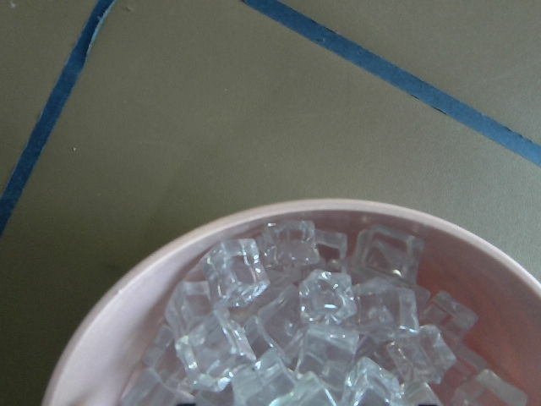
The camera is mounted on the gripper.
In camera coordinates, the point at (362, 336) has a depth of 17 cm.
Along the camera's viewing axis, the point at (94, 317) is 13 cm out.
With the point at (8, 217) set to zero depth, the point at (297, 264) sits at -5 cm.
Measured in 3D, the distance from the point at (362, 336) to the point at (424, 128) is 12 cm.
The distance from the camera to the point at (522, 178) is 23 cm.
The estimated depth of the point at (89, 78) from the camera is 22 cm.
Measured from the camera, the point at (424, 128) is 22 cm away.
